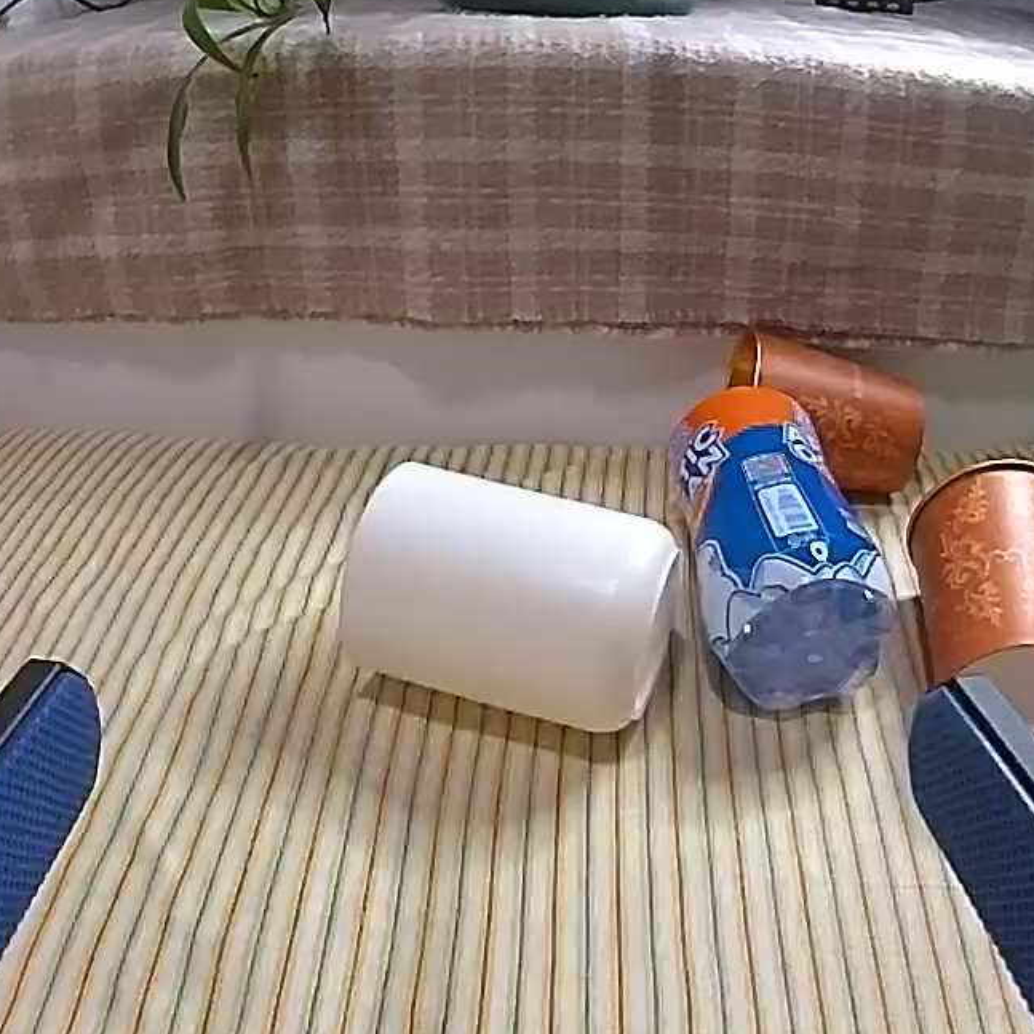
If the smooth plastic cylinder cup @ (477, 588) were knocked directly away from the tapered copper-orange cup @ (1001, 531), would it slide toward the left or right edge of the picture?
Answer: Left.
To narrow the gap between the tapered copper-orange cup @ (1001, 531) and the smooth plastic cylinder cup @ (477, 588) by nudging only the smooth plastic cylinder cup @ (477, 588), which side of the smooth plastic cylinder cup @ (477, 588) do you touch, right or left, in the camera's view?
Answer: Left.
